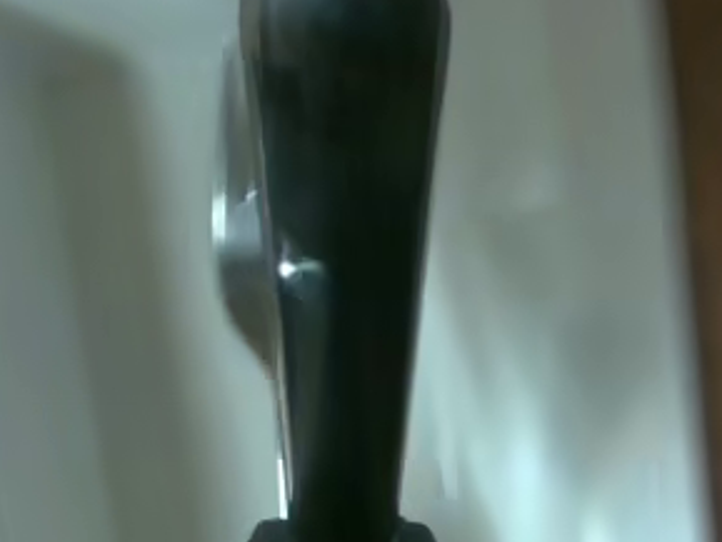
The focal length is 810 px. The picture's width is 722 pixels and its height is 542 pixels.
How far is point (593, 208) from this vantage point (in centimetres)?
19.5

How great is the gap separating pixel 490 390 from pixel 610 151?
0.064m

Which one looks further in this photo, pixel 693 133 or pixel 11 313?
pixel 693 133

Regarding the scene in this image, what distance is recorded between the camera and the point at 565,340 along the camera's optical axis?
0.194m

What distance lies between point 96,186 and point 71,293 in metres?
0.022

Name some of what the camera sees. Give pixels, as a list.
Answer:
- metal cutlery handle (338, 196)

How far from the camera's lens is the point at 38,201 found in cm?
15.7

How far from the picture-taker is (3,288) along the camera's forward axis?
15.6cm

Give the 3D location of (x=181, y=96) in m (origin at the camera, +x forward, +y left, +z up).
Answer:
(0.166, 0.037, 0.036)

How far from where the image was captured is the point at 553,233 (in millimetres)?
192

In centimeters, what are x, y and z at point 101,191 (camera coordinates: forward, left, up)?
(16.0, 5.2, 1.6)

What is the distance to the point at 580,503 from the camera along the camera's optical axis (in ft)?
0.645

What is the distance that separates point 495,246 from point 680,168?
0.173ft

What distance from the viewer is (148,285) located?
162 mm

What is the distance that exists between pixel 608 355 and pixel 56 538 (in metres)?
0.130

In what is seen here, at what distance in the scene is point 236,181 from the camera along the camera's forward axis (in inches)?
6.48

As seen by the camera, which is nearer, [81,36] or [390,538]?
[390,538]

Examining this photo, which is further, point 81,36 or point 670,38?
point 670,38
